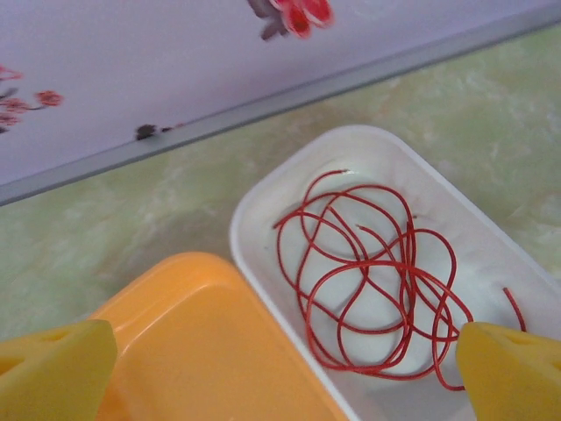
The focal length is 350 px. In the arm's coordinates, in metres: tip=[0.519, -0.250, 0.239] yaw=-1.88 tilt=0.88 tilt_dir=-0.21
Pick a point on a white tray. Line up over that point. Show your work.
White tray: at (238, 235)
Where the gripper would land: (314, 335)
Gap right in the image ~ -0.055 m
Gap up in the image ~ 0.072 m
Image right, in the arm's axes = (cos(yaw), sin(yaw)) = (cos(-1.88), sin(-1.88)) = (-0.304, -0.953)
Image up, in the arm's axes = (-sin(yaw), cos(yaw)) = (0.953, -0.304)
Move = gap right * image right + gap up * image up = -0.055 * (-0.304, -0.953) + 0.072 * (0.953, -0.304) = (0.085, 0.031) m
Target = tip + move = (0.519, -0.250) + (0.085, 0.031) = (0.604, -0.219) m
Length of the move = sqrt(0.085**2 + 0.031**2) = 0.090 m
Lined up to begin with (within 0.02 m)? 0.090 >= 0.02, so no
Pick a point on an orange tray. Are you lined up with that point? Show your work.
Orange tray: at (202, 342)
Where the gripper would land: (314, 335)
Gap right in the image ~ -0.099 m
Gap up in the image ~ -0.008 m
Image right, in the arm's axes = (cos(yaw), sin(yaw)) = (cos(-1.88), sin(-1.88)) = (-0.304, -0.953)
Image up, in the arm's axes = (-sin(yaw), cos(yaw)) = (0.953, -0.304)
Move = gap right * image right + gap up * image up = -0.099 * (-0.304, -0.953) + (-0.008) * (0.953, -0.304) = (0.022, 0.097) m
Target = tip + move = (0.519, -0.250) + (0.022, 0.097) = (0.541, -0.153) m
Length of the move = sqrt(0.022**2 + 0.097**2) = 0.099 m
Lined up (within 0.02 m)? 0.099 >= 0.02, so no
